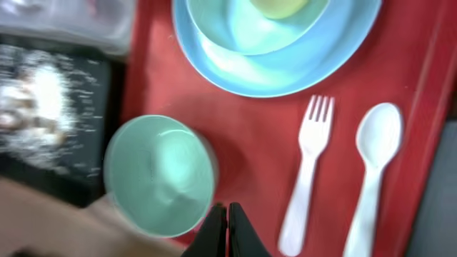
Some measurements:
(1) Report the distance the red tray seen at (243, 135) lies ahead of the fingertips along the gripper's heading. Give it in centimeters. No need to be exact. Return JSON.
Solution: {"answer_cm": 14}
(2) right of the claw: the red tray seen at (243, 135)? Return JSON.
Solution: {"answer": true}
